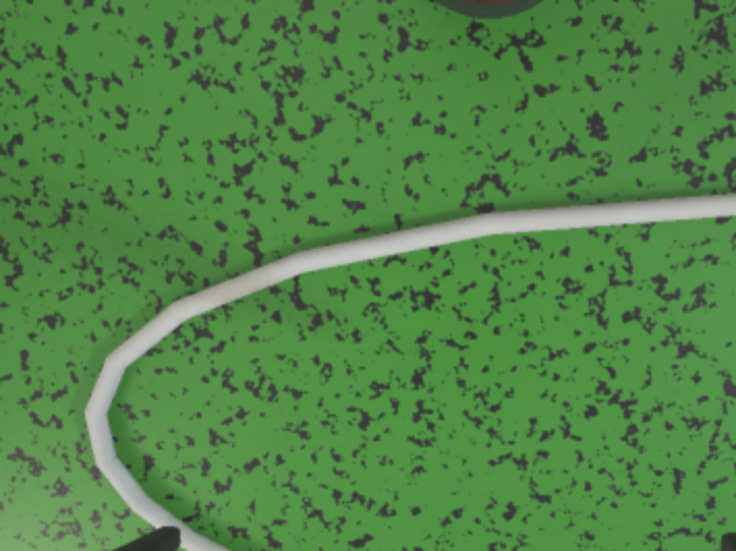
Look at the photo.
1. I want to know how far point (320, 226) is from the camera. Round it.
20 cm
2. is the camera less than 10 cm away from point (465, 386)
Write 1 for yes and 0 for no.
0
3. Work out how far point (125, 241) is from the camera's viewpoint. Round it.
21 cm
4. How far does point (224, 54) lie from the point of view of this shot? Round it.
20 cm
